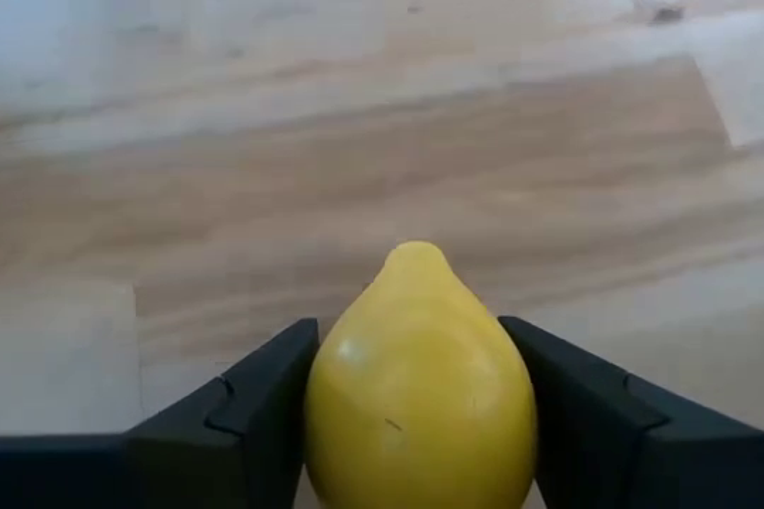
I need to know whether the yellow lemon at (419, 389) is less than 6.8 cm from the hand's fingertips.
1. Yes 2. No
1. Yes
